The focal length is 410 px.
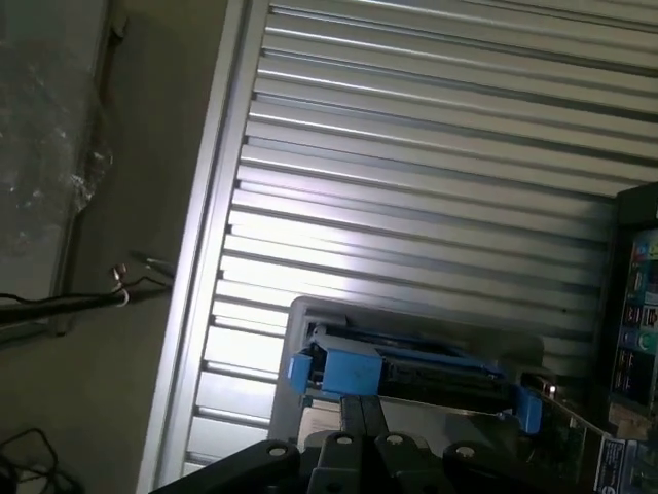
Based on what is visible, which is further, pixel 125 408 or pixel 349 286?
pixel 125 408

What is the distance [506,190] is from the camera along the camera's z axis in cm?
34.7

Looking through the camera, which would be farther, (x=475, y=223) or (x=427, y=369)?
(x=475, y=223)

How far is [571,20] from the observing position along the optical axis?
355 mm

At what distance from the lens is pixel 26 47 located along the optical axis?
41.12 inches

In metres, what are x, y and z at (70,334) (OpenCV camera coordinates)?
(-0.760, 0.245, 1.181)

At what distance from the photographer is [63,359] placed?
3.869ft

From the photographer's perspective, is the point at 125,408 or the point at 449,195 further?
the point at 125,408

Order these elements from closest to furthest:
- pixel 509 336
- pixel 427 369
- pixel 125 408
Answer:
pixel 427 369 < pixel 509 336 < pixel 125 408

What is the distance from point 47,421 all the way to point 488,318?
1342mm

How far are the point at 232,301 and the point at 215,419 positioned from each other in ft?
0.336

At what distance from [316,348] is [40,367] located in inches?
52.09

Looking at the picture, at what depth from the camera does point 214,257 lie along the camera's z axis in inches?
13.83

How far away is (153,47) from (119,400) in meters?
1.046

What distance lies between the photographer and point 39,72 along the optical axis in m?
1.046

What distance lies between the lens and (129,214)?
1.166 m

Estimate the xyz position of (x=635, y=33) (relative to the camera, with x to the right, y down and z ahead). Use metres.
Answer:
(0.271, -0.192, 0.353)

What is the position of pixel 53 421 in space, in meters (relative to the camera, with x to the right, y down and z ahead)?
(-0.803, 0.497, 1.172)

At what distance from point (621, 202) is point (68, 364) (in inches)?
53.84

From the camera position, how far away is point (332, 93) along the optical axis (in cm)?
35.6

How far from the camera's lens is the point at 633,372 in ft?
0.987

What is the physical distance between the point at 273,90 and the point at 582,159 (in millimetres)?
276

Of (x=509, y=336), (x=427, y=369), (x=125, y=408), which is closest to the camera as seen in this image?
(x=427, y=369)
